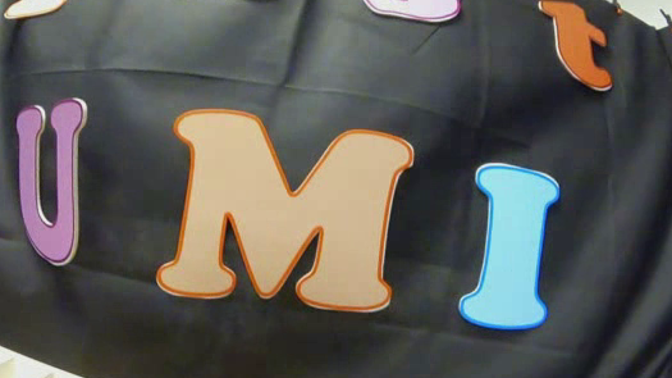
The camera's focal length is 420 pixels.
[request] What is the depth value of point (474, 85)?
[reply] 27.4 inches
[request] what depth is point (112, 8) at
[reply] 27.4 inches
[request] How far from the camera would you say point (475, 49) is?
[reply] 28.1 inches
